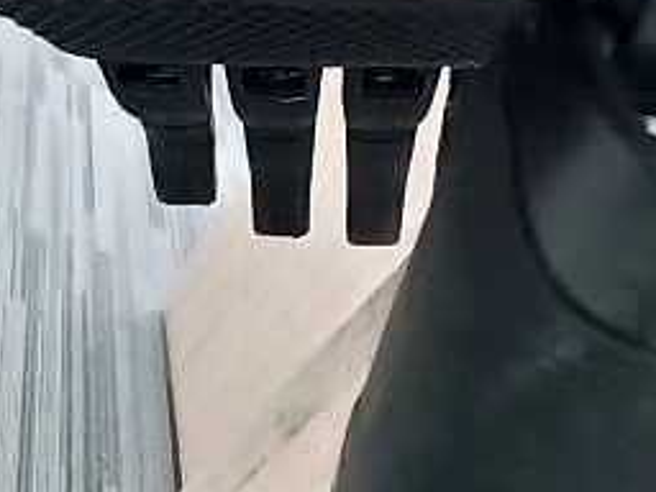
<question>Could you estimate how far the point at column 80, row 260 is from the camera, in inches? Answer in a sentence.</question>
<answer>The distance between the lens and the point at column 80, row 260 is 42.1 inches.</answer>
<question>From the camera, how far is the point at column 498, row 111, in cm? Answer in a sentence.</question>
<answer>The distance from the camera to the point at column 498, row 111 is 6.9 centimetres.</answer>
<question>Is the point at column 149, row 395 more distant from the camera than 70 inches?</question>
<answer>no</answer>
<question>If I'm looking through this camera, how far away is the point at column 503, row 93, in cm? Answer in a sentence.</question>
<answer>In camera coordinates, the point at column 503, row 93 has a depth of 6.8 centimetres.</answer>
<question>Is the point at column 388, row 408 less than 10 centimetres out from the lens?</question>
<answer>yes</answer>
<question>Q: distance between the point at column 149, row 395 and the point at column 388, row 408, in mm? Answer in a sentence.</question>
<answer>The segment joining the point at column 149, row 395 and the point at column 388, row 408 has a length of 953 millimetres.</answer>
